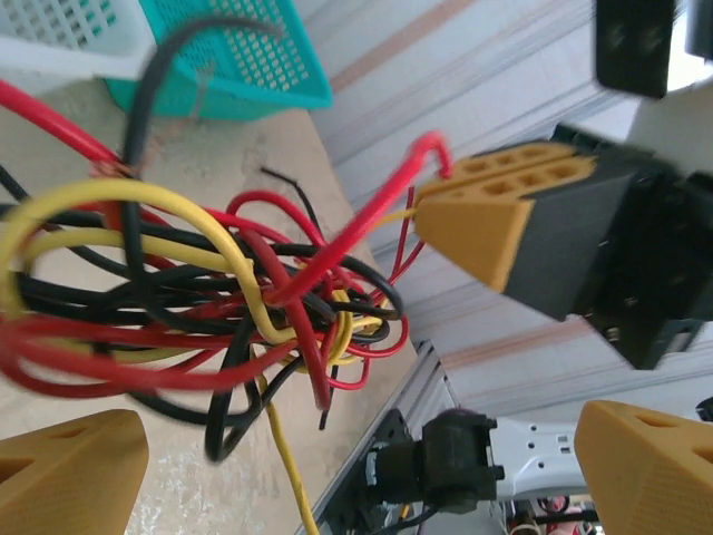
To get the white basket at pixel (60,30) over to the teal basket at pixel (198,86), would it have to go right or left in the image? Right
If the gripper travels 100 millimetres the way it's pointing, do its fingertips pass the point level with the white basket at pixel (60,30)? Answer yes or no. No
